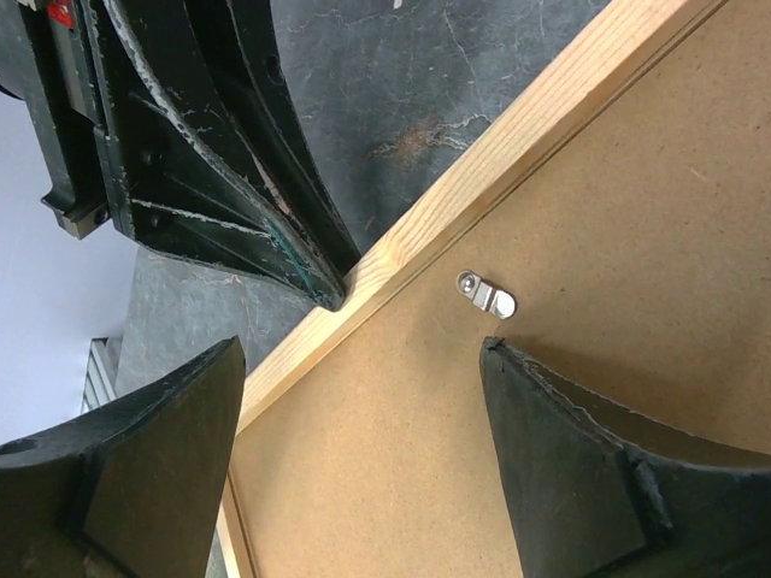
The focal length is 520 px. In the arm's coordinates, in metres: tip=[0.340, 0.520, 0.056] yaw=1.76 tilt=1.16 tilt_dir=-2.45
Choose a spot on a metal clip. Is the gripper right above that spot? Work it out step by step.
Metal clip: pixel (488, 298)
Spot straight below the gripper: (439, 344)
Offset right in the picture ≈ 0.020 m
Offset up in the picture ≈ 0.014 m
Picture right, in the arm's axes = (cos(yaw), sin(yaw)) = (cos(1.76), sin(1.76)) = (-0.188, 0.982)
Picture up, in the arm's axes = (-sin(yaw), cos(yaw)) = (-0.982, -0.188)
Move = offset right * picture right + offset up * picture up = 0.020 * (-0.188, 0.982) + 0.014 * (-0.982, -0.188) = (-0.018, 0.017) m
Target = tip + move = (0.340, 0.520) + (-0.018, 0.017) = (0.322, 0.537) m
Distance to move = sqrt((-0.018)^2 + 0.017^2) = 0.025 m
Lined up (within 0.02 m)? 0.025 >= 0.02, so no
